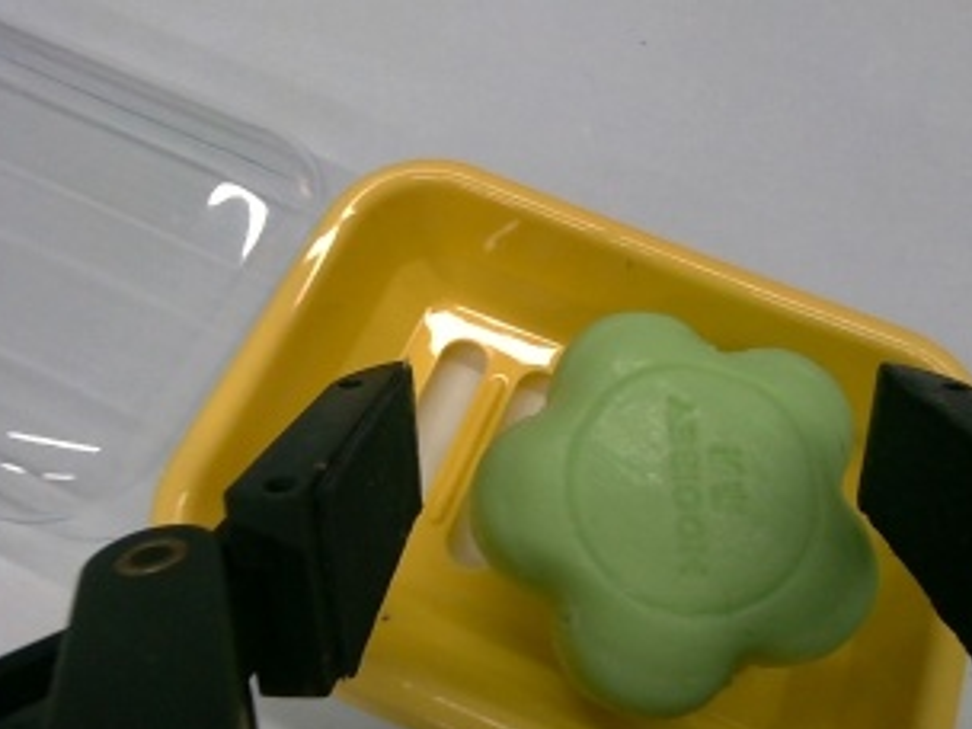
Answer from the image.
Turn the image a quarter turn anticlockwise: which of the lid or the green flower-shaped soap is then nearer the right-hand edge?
The green flower-shaped soap
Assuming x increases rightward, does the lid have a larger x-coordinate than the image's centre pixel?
No
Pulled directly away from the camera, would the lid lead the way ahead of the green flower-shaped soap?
Yes
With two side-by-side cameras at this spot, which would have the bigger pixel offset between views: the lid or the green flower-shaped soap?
The green flower-shaped soap
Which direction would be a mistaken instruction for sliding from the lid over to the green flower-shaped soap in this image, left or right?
Left
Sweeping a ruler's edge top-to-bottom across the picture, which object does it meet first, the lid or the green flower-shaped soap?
The lid
